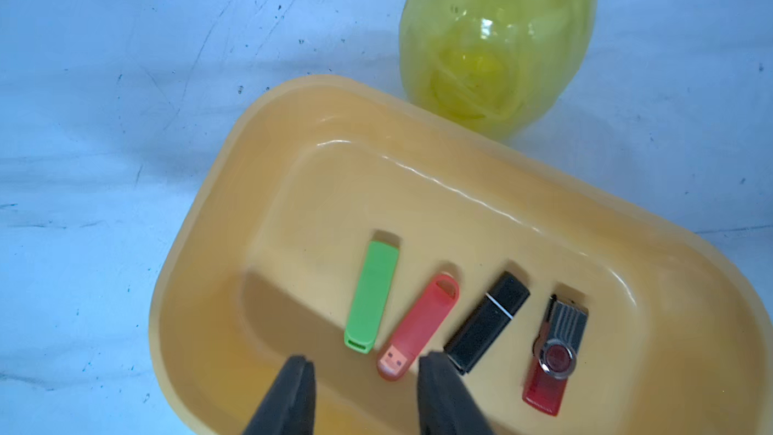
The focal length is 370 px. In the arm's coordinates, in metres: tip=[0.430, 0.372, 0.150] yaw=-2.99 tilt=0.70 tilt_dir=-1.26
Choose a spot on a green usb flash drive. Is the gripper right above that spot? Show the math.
Green usb flash drive: pixel (381, 256)
Spot straight below the gripper: (393, 308)
Offset right in the picture: about -0.006 m
Offset up in the picture: about 0.027 m
Picture right, in the arm's axes = (cos(yaw), sin(yaw)) = (cos(-2.99), sin(-2.99)) = (-0.989, -0.151)
Picture up, in the arm's axes = (-sin(yaw), cos(yaw)) = (0.151, -0.989)
Move = offset right * picture right + offset up * picture up = -0.006 * (-0.989, -0.151) + 0.027 * (0.151, -0.989) = (0.010, -0.026) m
Target = tip + move = (0.430, 0.372) + (0.010, -0.026) = (0.440, 0.346) m
Distance to move = sqrt(0.010^2 + (-0.026)^2) = 0.028 m
Lined up (within 0.02 m)? 0.028 >= 0.02, so no
